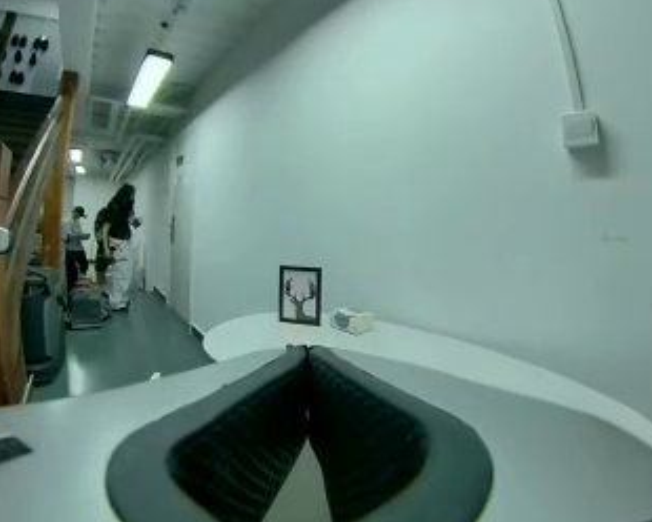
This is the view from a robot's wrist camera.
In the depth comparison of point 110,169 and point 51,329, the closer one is point 51,329.
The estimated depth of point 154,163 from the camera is 4.38 m.
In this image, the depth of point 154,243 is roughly 4.31 m.
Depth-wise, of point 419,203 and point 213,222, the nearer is point 419,203.
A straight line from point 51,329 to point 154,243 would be 2.72 m long.
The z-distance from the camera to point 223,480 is 0.08 m.
